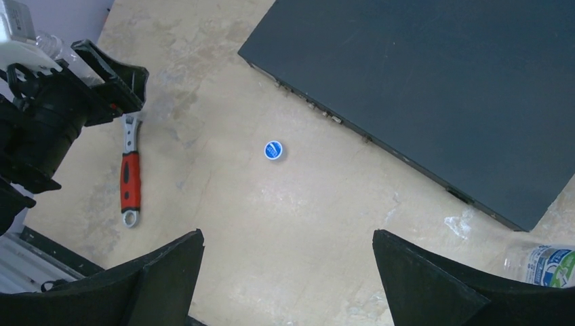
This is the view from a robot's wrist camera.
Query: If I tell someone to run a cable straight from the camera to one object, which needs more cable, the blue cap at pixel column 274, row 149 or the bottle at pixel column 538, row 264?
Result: the blue cap
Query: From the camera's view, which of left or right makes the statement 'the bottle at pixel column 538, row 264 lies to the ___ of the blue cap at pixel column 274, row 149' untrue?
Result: left
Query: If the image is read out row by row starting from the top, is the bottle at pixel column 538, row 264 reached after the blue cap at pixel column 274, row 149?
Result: yes
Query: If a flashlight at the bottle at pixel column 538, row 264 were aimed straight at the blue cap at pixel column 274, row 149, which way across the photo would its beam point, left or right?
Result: left
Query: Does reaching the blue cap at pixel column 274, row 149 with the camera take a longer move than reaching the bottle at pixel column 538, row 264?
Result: yes
